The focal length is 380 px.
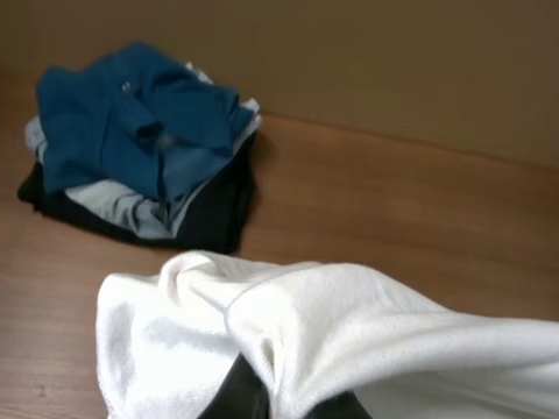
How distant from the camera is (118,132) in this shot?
1.571 feet

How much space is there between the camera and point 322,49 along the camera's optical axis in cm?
56.6

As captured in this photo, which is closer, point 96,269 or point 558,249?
point 96,269

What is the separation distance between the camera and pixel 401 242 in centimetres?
55.9

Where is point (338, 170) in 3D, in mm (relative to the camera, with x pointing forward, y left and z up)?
(624, -97, 64)

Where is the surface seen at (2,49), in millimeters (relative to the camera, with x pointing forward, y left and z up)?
(637, 461, 267)

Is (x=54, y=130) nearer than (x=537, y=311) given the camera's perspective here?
Yes

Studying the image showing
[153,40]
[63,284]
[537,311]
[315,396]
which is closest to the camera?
[315,396]

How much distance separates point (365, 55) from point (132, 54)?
0.337m

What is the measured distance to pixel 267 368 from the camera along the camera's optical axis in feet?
0.233

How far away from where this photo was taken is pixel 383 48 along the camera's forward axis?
549 mm

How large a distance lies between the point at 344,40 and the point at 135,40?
1.056 ft

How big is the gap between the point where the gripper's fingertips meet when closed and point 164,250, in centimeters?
43.4

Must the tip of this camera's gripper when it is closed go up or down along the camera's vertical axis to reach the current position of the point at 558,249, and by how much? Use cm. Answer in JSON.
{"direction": "down", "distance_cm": 3.1}

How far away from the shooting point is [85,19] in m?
0.574

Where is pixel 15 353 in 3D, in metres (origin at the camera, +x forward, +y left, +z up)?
(0.409, 0.283, -0.155)

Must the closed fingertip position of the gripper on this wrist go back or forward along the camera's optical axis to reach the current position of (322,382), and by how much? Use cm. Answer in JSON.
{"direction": "back", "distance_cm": 3.0}

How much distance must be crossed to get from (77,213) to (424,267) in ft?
1.566

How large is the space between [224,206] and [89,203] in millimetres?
167

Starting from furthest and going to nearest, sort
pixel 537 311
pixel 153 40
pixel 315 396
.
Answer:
pixel 153 40 > pixel 537 311 > pixel 315 396

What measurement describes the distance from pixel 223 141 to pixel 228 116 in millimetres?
47

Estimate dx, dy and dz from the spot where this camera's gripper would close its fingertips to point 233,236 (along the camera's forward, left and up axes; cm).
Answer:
(41.0, 6.2, -0.2)

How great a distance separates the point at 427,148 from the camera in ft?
2.253

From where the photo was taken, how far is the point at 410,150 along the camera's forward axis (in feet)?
2.218

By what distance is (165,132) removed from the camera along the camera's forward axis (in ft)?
1.597

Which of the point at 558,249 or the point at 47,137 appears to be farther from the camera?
the point at 558,249

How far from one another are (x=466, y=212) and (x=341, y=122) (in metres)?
0.261
